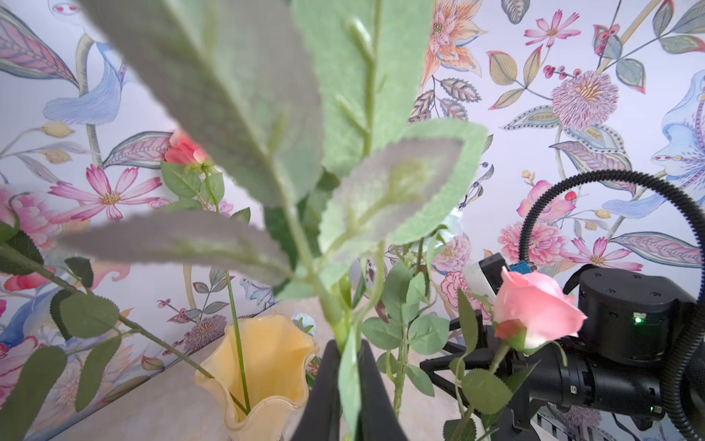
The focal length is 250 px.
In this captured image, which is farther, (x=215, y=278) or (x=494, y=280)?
(x=215, y=278)

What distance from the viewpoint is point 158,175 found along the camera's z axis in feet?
1.214

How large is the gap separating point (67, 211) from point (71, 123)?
10.3 centimetres

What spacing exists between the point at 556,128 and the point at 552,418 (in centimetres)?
64.2

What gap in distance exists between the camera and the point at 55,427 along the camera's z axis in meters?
0.387

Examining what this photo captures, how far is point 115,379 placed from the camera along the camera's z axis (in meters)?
0.433

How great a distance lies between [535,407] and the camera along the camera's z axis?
249 millimetres

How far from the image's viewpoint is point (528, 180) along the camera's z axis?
553 millimetres

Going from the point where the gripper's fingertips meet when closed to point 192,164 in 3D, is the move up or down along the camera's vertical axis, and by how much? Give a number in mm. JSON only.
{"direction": "up", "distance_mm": 120}

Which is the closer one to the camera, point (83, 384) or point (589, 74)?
point (83, 384)

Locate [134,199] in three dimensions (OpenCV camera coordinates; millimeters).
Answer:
(-311, -21, 357)

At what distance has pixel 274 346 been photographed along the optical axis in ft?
1.232

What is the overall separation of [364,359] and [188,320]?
1.838 feet

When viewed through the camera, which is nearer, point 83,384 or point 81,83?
point 83,384

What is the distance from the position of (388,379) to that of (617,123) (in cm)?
58.9

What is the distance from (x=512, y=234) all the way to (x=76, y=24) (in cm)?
79.4

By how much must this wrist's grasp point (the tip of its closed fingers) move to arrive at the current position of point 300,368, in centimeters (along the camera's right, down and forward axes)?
(-6.4, 14.0, 23.3)

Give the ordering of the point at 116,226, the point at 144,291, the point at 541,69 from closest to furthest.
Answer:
the point at 116,226 → the point at 144,291 → the point at 541,69

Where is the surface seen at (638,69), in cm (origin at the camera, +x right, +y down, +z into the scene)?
(50.4, -23.6, 42.8)

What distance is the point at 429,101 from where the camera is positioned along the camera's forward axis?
64.4cm

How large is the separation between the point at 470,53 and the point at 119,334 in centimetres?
75.4

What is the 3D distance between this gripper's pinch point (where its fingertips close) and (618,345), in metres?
0.262

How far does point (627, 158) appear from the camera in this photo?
0.458 meters

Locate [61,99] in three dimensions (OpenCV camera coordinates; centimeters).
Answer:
(-31.6, -11.9, 27.1)

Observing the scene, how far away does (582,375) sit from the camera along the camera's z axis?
0.231 metres

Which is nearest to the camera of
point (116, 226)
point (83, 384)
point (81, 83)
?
point (116, 226)

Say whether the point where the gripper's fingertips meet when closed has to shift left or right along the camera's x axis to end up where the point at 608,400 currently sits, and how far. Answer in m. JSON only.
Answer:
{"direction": "right", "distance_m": 0.229}
